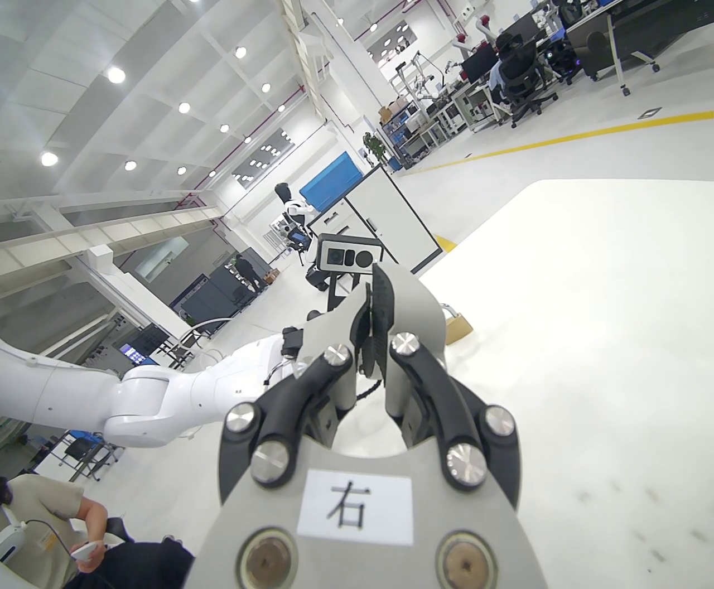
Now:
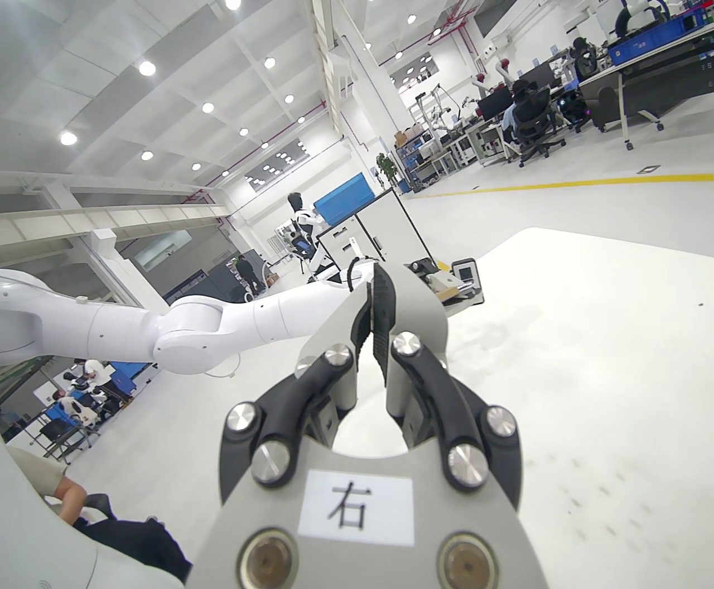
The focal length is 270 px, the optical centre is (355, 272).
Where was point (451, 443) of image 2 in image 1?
on the gripper
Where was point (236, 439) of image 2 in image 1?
on the gripper
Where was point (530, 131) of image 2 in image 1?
[520, 88]
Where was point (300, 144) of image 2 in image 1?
[284, 134]
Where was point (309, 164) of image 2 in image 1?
[296, 153]
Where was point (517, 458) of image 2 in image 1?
on the gripper
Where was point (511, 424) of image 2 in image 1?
on the gripper
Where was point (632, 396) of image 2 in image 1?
out of view
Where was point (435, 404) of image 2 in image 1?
on the gripper
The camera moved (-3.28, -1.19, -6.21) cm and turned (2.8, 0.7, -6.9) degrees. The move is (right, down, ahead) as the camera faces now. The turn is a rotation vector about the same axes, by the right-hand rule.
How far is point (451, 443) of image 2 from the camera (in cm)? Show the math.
In image 1: it moves with the camera, so can't triangulate
Depth by eye ≈ 5.8 cm
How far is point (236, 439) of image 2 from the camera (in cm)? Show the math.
In image 1: it moves with the camera, so can't triangulate
Depth by eye ≈ 6.4 cm
